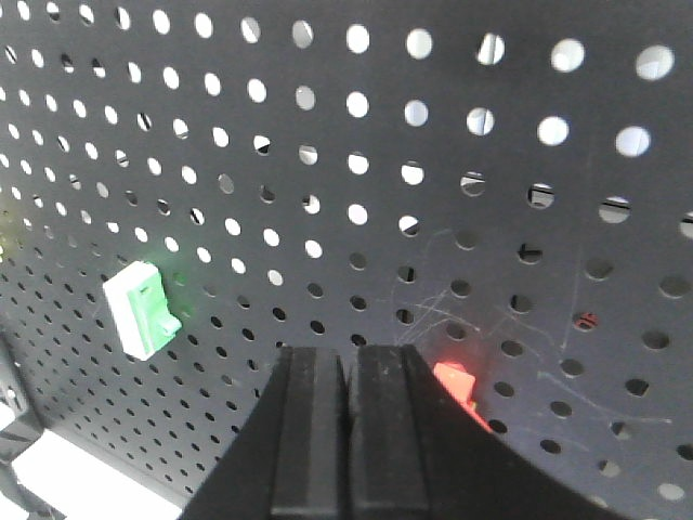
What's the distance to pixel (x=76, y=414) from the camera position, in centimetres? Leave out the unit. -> 35.3
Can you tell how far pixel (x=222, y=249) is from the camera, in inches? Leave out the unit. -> 8.1
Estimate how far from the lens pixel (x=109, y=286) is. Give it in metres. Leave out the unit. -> 0.209
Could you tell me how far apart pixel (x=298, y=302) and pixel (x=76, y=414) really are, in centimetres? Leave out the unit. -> 23.9
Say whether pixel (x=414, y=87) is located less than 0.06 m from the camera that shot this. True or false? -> False
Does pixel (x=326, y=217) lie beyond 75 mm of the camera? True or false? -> True
